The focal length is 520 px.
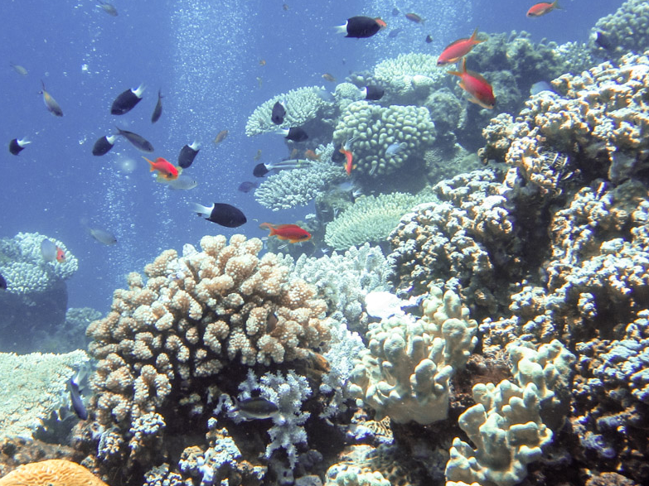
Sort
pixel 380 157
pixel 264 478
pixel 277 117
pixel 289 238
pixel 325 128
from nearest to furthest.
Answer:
1. pixel 264 478
2. pixel 289 238
3. pixel 277 117
4. pixel 380 157
5. pixel 325 128

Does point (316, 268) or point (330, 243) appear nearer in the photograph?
point (316, 268)

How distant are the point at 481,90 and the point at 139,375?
4.08m

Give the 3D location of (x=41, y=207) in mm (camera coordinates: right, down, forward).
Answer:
(-43815, -5456, 73565)

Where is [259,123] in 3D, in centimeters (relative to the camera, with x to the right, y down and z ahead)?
(-170, -303, 1262)

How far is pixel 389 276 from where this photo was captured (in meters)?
5.16

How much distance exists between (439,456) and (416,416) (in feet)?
0.94

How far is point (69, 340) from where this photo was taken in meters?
14.0

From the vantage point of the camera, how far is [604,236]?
12.4 feet

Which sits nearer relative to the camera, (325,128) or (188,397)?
(188,397)

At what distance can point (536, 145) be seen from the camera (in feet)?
14.0

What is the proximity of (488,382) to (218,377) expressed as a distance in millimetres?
1756

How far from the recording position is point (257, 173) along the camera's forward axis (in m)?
8.71

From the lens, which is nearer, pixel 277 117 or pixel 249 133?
pixel 277 117

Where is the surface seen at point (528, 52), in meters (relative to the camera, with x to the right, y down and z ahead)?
(4.04, -3.94, 10.94)

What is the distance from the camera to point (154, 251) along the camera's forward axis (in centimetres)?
5461

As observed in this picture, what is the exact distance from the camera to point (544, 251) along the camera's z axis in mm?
4282

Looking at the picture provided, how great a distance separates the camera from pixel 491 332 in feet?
12.7

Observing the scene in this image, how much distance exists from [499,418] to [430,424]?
1.89 feet

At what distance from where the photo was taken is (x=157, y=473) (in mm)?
3482

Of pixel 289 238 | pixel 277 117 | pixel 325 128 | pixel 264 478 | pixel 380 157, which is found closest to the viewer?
pixel 264 478

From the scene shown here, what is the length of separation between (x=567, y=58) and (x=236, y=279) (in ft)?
35.8

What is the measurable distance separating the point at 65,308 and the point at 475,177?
1368 cm
